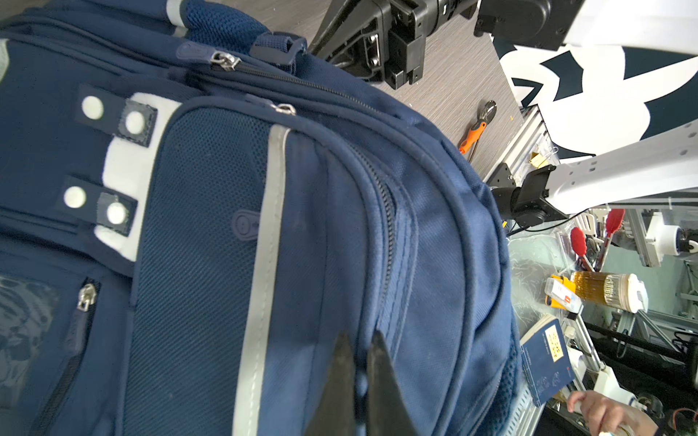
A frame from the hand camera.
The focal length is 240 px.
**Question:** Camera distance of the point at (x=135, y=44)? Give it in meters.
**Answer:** approximately 0.151 m

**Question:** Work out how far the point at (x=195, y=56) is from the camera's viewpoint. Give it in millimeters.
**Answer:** approximately 142 mm

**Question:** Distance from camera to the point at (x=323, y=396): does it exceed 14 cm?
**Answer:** nope

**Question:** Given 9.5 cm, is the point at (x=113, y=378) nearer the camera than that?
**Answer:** nope

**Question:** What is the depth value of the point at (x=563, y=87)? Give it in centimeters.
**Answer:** approximately 57.9 cm

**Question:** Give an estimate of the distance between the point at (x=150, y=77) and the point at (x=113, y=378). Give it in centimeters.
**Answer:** approximately 16.5 cm

